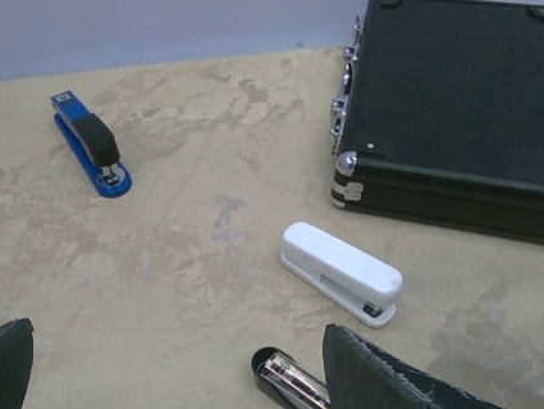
1. Where along the depth axis is the white stapler, counting from the camera (m)?
0.380
2. How far does the white stapler extend at its longest (m)?
0.104
